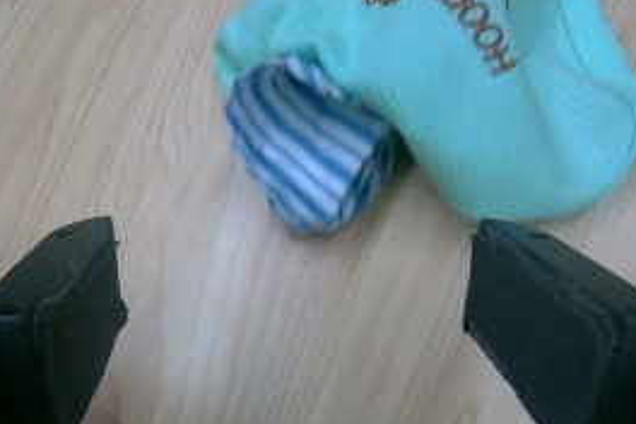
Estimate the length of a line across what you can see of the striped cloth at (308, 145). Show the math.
Actual span ≈ 6.6 cm
Edge pixels: (240, 77), (366, 203)
Span in pixels = √((366 − 240)² + (203 − 77)²) = 178 px
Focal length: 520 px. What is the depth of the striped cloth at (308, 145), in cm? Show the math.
Distance = focal length × actual span ÷ span in pixels = 520 × 6.6 ÷ 178 = 19.3 cm
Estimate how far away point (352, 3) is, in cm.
18.6
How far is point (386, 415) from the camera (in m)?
0.182
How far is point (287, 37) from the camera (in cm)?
18.8
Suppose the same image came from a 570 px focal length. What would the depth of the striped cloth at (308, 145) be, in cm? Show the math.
Distance = focal length × actual span ÷ span in pixels = 570 × 6.6 ÷ 178 = 21.1 cm
